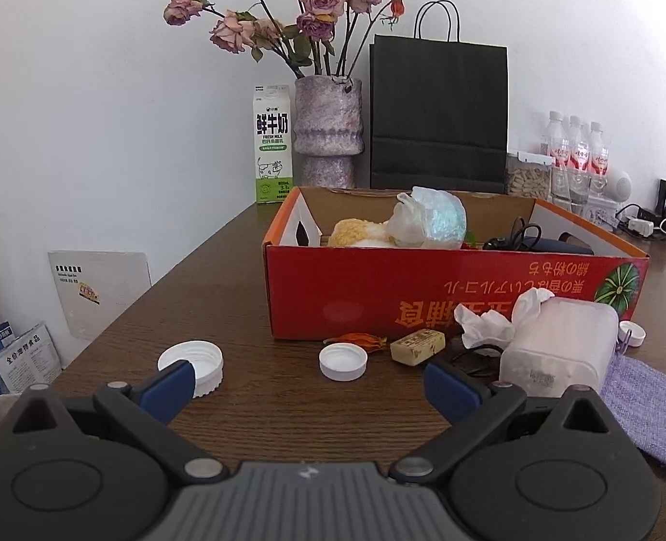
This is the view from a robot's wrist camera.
### how much further is the surface at (111,67) than the surface at (353,283) from the cam
(A) 45 centimetres
(B) 26 centimetres
(A)

### distance camera the surface at (241,72)
(A) 68 centimetres
(B) 101 centimetres
(A)

### What's the range from the camera to the surface at (499,339)?
(A) 21 centimetres
(B) 44 centimetres
(A)

### Given the surface at (41,356) and the surface at (287,120), return the one closer to the camera.
(A) the surface at (41,356)
(B) the surface at (287,120)
(B)

### How far is the surface at (391,137) to the surface at (287,120)?
(A) 9 centimetres
(B) 20 centimetres
(C) 40 centimetres
(B)

### Depth of the surface at (391,137) from the viewer?
(A) 124 centimetres
(B) 518 centimetres
(C) 61 centimetres
(D) 254 centimetres
(C)

